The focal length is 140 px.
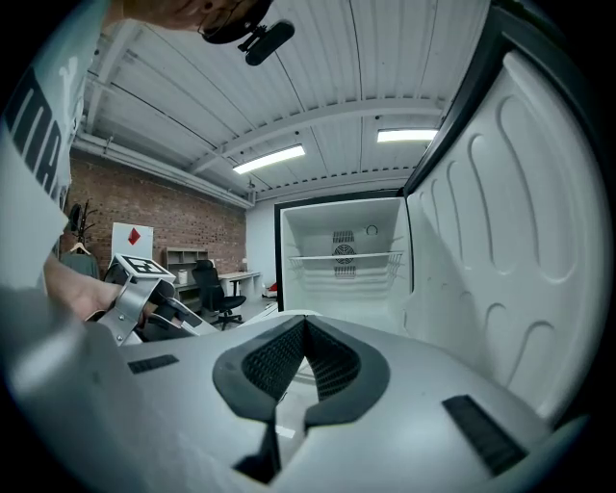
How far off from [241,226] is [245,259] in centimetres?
95.4

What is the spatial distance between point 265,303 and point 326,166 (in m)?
3.374

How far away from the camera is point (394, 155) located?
238.4cm

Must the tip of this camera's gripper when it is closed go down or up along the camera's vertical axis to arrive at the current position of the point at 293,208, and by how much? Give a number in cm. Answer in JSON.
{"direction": "up", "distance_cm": 15.6}

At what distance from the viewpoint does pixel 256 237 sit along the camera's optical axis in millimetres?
3965

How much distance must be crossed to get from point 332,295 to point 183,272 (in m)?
2.595

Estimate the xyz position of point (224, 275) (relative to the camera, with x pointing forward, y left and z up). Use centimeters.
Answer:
(288.6, 176.6, -75.5)

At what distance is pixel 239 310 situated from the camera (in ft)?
8.704

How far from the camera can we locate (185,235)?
2389mm

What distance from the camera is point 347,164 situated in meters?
2.803

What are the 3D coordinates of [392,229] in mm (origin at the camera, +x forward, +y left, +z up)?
(458, -297, 40)

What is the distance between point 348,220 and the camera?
0.549 metres

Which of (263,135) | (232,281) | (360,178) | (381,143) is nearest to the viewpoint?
(263,135)

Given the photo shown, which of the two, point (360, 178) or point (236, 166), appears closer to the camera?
point (236, 166)

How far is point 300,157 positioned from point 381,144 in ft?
4.935

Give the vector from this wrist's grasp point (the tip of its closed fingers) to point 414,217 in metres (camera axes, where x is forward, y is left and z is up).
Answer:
(0.179, -0.254, 0.108)

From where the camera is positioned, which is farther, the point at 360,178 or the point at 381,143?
the point at 360,178

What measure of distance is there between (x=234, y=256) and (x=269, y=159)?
8.819 feet

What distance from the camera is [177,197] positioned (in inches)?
87.93

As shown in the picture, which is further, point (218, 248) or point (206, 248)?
point (218, 248)

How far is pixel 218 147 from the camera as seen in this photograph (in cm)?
201.0

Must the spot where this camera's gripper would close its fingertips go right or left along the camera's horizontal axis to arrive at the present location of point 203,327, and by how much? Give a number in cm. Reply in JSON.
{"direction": "left", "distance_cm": 10.9}

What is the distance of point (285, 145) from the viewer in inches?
86.62

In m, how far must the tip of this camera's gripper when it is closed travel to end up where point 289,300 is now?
0.371

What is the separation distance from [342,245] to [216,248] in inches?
133.04

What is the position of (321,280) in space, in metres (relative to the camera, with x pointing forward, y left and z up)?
(0.608, -0.068, -0.169)

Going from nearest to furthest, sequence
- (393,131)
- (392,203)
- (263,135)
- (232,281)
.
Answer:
1. (392,203)
2. (393,131)
3. (263,135)
4. (232,281)
